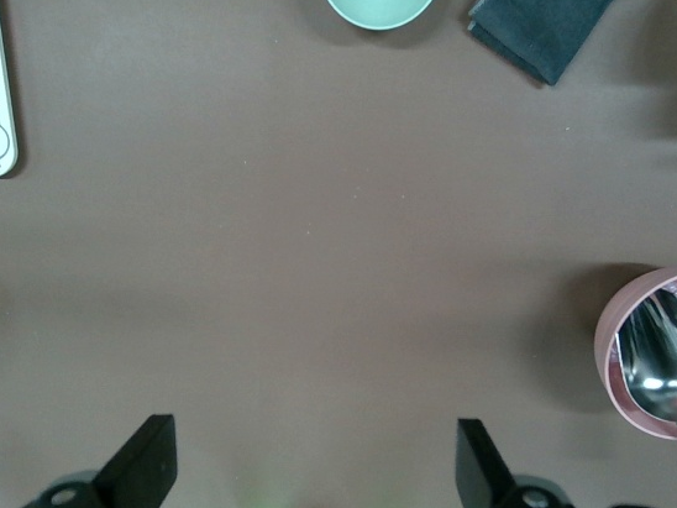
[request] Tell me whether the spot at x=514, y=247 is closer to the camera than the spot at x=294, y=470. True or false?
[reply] true
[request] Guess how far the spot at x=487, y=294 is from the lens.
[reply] around 57.7 centimeters
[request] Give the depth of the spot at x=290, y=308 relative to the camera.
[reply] around 59.4 centimeters
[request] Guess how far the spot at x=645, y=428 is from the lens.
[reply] around 50.7 centimeters
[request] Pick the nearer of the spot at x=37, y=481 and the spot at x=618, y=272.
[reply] the spot at x=618, y=272
